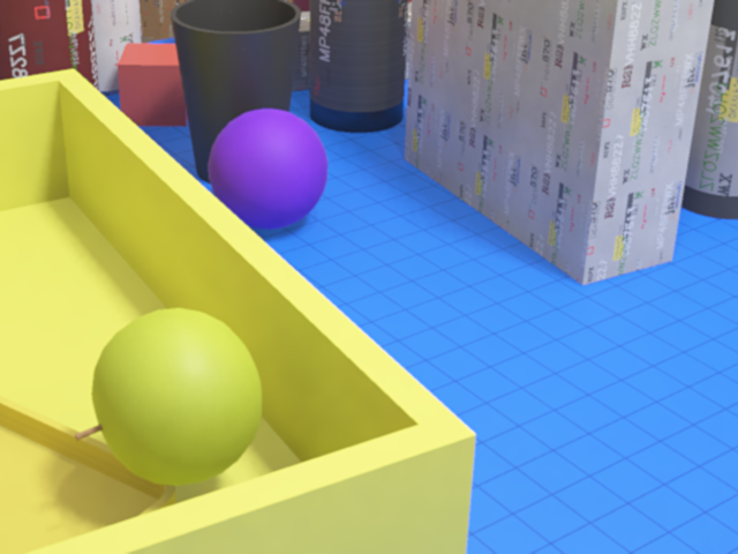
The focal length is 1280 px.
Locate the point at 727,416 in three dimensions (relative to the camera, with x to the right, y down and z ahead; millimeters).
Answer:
(159, 62, 576)

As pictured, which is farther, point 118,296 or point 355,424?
point 118,296

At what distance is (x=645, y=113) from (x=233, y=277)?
9.09 inches

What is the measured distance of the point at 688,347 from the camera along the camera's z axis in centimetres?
62.5

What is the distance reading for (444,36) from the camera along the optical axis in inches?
29.14

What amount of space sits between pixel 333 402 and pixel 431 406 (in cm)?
5.8

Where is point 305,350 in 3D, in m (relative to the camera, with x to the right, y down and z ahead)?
(-0.025, 0.029, 0.503)

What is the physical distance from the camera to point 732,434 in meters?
0.564

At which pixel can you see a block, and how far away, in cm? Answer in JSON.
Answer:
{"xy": [151, 85], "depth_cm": 83.8}

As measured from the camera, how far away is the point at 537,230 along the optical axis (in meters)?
0.700

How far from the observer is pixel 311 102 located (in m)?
0.861

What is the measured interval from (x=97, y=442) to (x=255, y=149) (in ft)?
0.727

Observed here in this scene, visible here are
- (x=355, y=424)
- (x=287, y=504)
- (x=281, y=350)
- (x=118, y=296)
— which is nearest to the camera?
(x=287, y=504)

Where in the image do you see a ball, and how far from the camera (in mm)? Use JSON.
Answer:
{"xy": [268, 169], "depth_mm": 682}

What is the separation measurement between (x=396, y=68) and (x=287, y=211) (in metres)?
0.187

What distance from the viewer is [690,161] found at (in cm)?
74.7

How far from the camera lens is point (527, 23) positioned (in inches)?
26.29

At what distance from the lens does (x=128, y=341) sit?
467 mm

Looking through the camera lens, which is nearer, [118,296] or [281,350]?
[281,350]

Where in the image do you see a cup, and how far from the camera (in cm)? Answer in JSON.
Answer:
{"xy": [233, 64], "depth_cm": 72.2}
